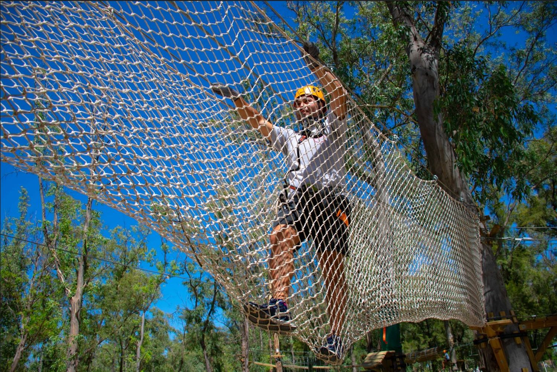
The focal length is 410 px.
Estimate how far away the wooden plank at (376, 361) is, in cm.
419.5
